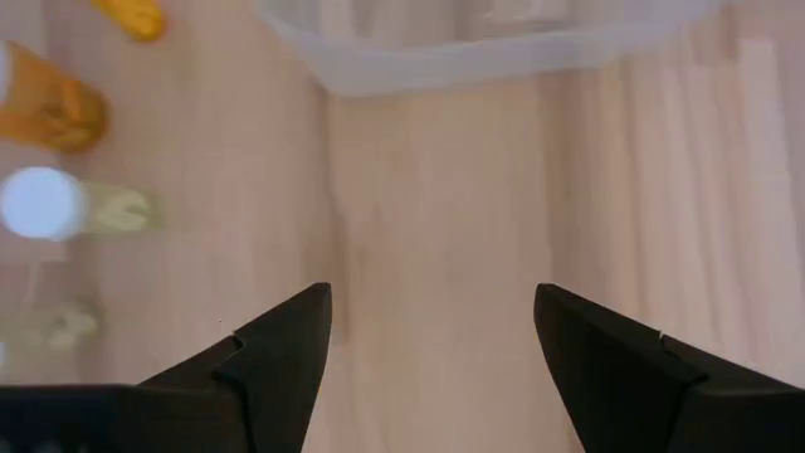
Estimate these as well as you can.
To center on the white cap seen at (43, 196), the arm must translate left.
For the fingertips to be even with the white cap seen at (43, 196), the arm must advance 4.4 centimeters.
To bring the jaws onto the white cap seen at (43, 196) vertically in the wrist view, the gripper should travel 1.6 centimeters up.
